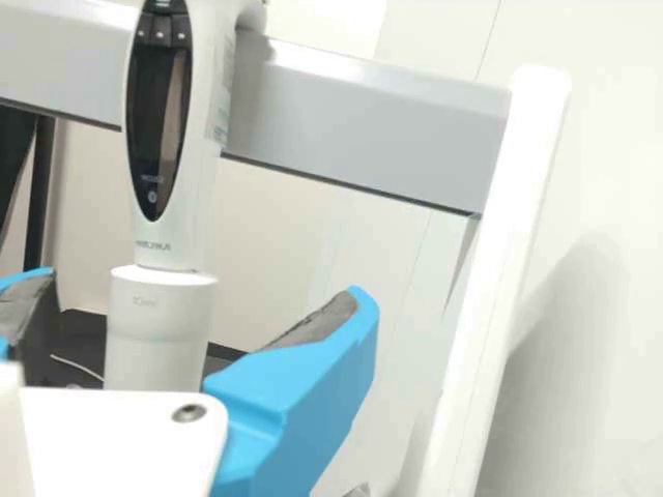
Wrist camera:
Which is the more faraway one, the surface at [451, 18] or the surface at [167, 382]?
Answer:
The surface at [451, 18]
Which is the more faraway one, the surface at [255, 406] or the surface at [598, 107]?
Answer:
The surface at [598, 107]
Which is the more faraway one, the surface at [266, 316] or the surface at [78, 40]?
Answer:
The surface at [266, 316]
Quick one: depth of the surface at [18, 174]? Round it.
Answer:
97 centimeters
how far away is the surface at [167, 382] from the surface at [18, 174]
Round it.
Answer:
104 centimeters
